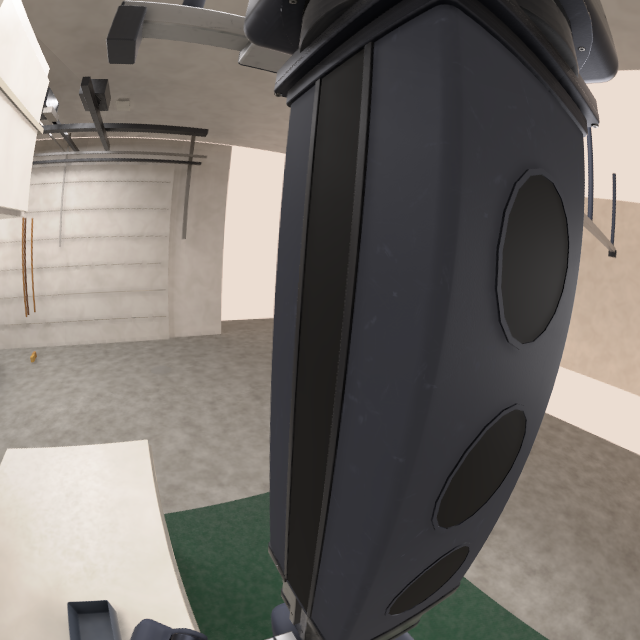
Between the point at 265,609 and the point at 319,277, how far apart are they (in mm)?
2250

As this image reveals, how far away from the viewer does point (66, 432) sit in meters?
2.77

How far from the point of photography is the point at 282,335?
21.7cm

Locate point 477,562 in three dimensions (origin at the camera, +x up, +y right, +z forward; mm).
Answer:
(-1868, 1213, 1801)

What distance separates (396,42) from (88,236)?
6845 mm

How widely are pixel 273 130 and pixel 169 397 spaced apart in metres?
4.93

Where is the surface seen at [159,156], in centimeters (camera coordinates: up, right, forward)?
(330.5, -324.5, 543.4)

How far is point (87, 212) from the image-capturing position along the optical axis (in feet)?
16.06

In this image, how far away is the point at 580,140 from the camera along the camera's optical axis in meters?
0.14

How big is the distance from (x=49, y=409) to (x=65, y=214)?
149.95 inches

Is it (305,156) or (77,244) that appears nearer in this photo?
(305,156)

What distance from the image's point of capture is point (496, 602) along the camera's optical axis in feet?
4.56

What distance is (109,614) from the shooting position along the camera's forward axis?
0.61 meters

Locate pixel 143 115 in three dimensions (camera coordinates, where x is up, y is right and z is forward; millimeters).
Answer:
(3441, -2970, 4139)

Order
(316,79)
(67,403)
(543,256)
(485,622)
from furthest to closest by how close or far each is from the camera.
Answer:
(67,403)
(485,622)
(316,79)
(543,256)

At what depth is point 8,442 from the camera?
224.2 centimetres

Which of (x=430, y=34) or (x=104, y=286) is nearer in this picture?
(x=430, y=34)

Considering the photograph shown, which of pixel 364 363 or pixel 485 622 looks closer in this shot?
pixel 364 363

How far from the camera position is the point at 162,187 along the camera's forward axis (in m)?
5.56

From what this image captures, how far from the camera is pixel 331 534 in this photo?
0.17 meters

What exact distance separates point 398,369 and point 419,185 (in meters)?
0.07

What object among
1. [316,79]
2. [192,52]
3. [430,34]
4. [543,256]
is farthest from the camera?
[192,52]

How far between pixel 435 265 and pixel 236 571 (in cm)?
244.5
